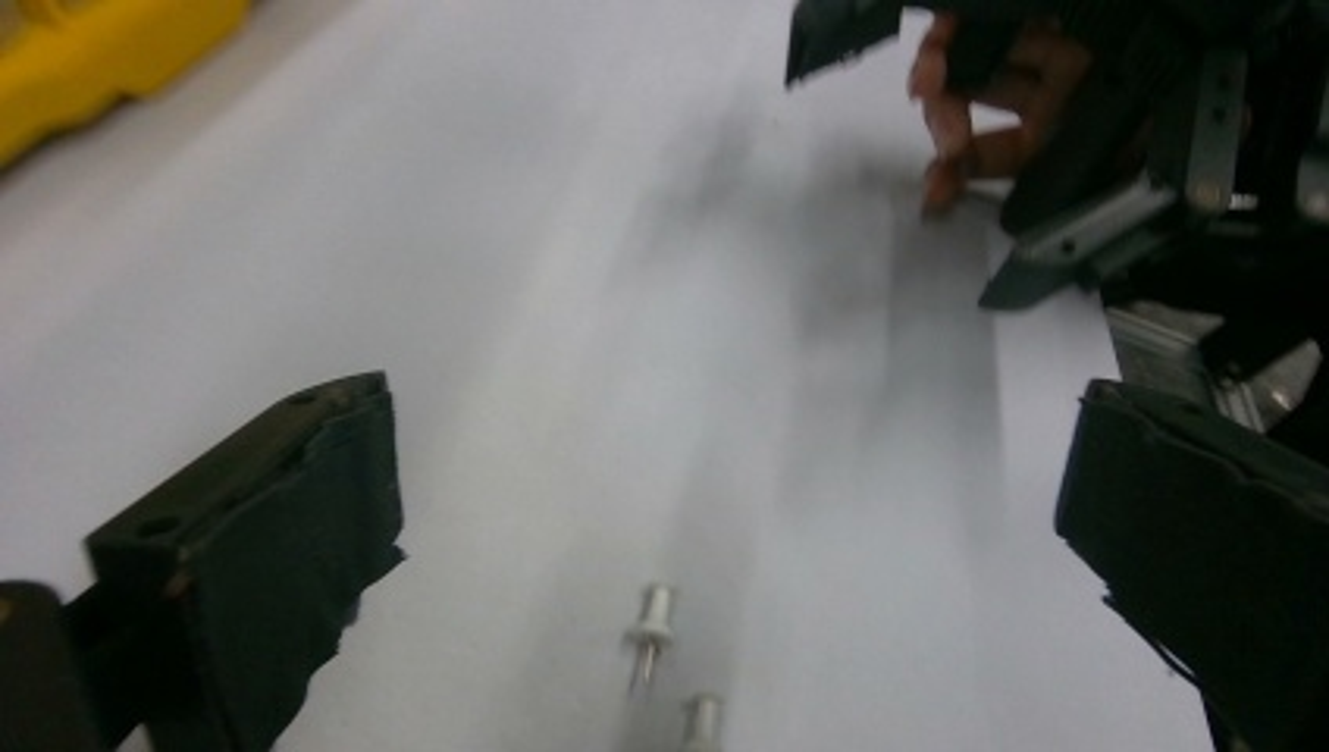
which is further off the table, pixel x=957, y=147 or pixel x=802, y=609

pixel x=957, y=147

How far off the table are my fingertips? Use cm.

about 6.3cm

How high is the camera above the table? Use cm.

about 15.4cm

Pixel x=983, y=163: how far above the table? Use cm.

about 2.2cm

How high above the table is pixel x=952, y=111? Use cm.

about 4.3cm

